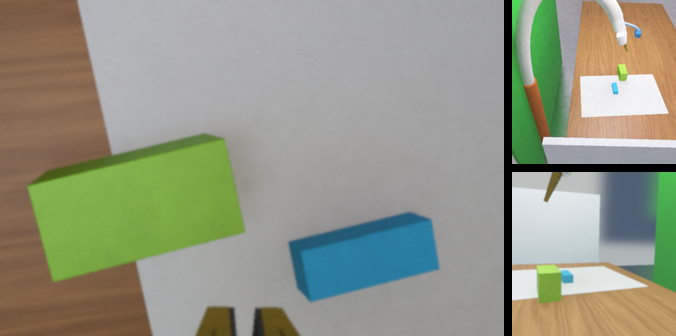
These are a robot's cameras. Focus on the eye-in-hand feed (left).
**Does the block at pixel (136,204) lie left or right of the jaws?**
left

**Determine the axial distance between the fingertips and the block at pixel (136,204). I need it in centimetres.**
12.3

